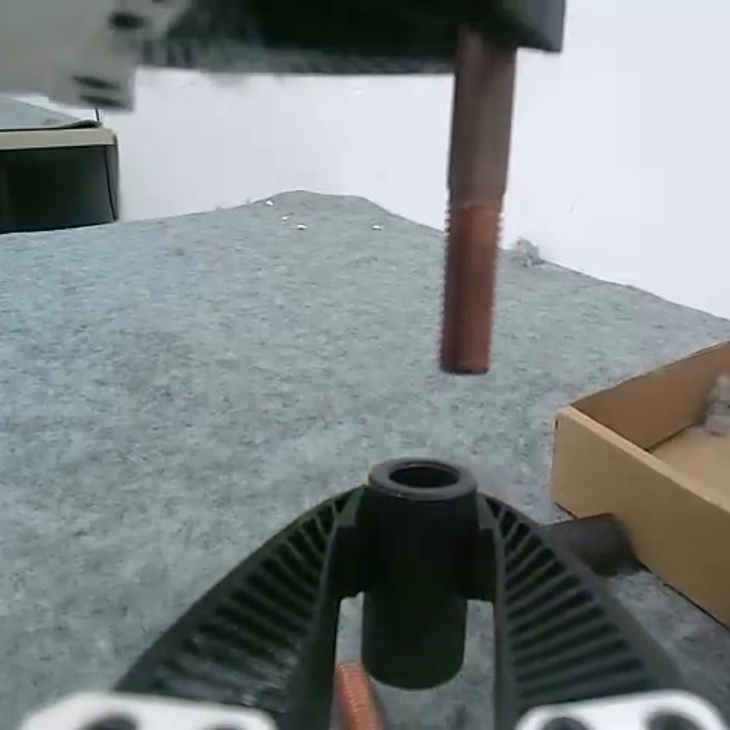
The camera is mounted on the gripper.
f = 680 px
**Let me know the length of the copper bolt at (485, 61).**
around 5.1 centimetres

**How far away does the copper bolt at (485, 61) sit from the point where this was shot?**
around 10.1 centimetres

